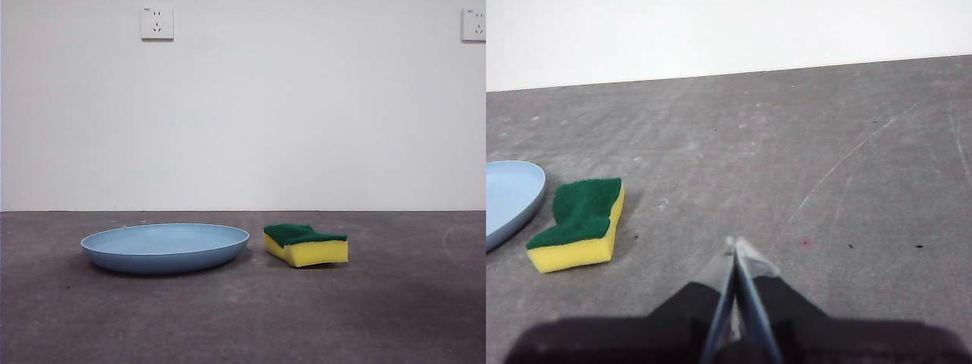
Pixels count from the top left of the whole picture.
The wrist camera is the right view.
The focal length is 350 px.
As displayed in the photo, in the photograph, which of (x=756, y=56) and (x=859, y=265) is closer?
(x=859, y=265)

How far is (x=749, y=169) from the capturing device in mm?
420

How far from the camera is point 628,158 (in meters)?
0.484

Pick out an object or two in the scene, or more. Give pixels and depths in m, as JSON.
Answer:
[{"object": "sponge", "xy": [579, 223], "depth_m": 0.317}]

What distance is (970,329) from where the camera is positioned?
0.220m

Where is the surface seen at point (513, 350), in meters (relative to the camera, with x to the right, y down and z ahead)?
(-0.032, 0.025, 0.054)

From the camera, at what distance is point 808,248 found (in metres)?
0.298

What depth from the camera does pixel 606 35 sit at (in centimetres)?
76.9

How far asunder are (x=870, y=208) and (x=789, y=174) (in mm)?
99

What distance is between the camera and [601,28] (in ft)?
2.498

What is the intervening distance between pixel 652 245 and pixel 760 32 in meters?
0.542

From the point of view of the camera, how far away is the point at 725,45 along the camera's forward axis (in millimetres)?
738

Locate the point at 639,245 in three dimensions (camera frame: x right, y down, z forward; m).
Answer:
(-0.083, 0.059, 0.329)

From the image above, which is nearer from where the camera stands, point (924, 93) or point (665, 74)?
point (924, 93)

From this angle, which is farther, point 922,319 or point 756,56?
point 756,56

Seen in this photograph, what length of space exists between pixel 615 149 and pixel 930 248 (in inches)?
16.32

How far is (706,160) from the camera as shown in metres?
0.453

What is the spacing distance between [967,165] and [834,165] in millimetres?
134
